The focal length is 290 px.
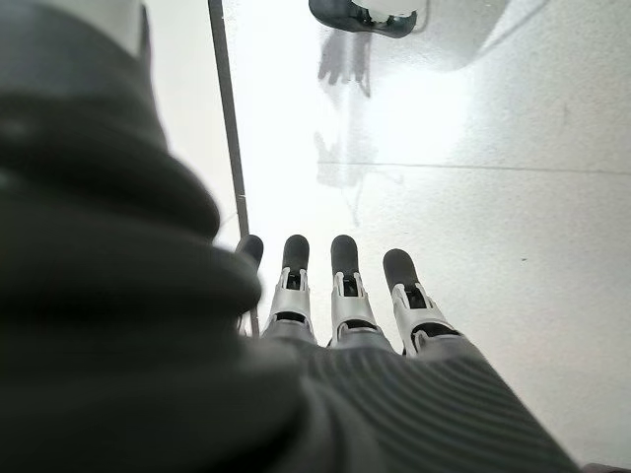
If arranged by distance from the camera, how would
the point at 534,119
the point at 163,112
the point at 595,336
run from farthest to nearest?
1. the point at 595,336
2. the point at 534,119
3. the point at 163,112

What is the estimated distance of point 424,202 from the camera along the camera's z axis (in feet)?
2.011

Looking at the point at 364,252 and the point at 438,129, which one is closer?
the point at 438,129

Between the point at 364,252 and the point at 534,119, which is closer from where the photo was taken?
the point at 534,119

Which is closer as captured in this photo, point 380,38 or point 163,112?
point 163,112

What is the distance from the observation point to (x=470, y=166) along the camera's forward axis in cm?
56.2

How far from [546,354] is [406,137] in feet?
2.090

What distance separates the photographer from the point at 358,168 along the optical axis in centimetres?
61.0

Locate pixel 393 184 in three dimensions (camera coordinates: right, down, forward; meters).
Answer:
(0.217, -0.113, 0.611)

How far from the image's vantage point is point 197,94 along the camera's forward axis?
0.483 meters

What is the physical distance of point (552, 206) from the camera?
55.8cm

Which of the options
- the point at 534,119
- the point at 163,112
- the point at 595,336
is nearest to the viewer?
the point at 163,112

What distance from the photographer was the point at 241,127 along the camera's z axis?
619mm

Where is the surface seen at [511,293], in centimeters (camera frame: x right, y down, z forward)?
(49.8, 12.2, 65.7)

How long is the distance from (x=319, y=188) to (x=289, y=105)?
0.588 ft

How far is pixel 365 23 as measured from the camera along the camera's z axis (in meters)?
0.482

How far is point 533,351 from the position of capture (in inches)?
27.93

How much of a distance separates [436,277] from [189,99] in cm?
62.6

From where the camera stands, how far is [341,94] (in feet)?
1.826

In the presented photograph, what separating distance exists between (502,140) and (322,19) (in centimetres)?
38.3

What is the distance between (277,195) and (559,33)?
55.0cm

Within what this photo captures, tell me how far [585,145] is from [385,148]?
13.24 inches

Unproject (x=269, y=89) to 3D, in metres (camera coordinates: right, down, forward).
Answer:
(-0.040, -0.295, 0.576)
